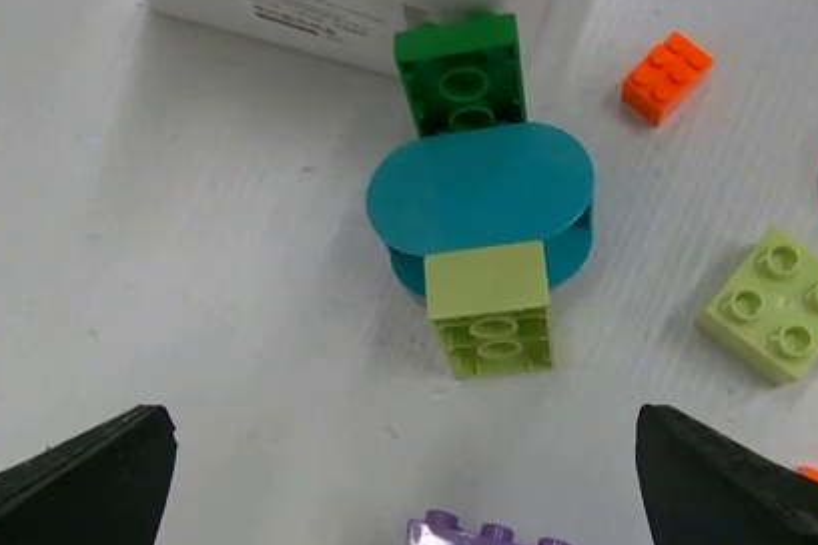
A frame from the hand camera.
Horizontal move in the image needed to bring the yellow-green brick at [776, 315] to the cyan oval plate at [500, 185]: left.
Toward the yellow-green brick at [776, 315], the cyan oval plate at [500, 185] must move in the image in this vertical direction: down.
